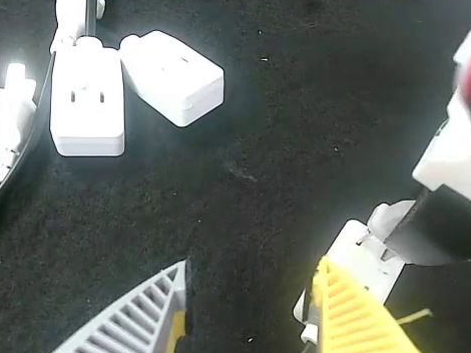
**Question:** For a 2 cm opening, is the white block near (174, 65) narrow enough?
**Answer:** no

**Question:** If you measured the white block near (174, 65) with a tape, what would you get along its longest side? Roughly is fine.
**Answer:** 6 cm

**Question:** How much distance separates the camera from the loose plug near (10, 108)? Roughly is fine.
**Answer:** 20 cm

